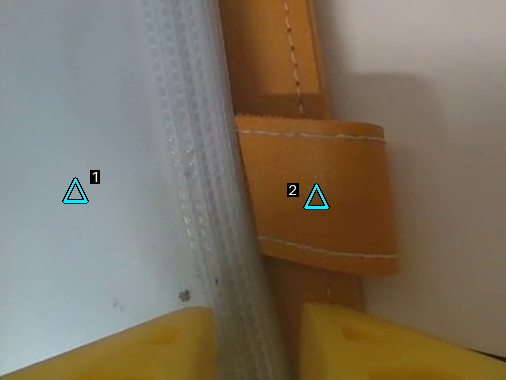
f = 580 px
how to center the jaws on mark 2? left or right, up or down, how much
I'd say 0.8 cm right and 2.5 cm up.
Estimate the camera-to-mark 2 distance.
Close to 8.4 cm.
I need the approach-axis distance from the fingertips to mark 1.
1.8 cm.
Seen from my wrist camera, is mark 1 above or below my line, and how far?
Roughly 1.6 cm up.
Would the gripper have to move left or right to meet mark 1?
Looks like left.
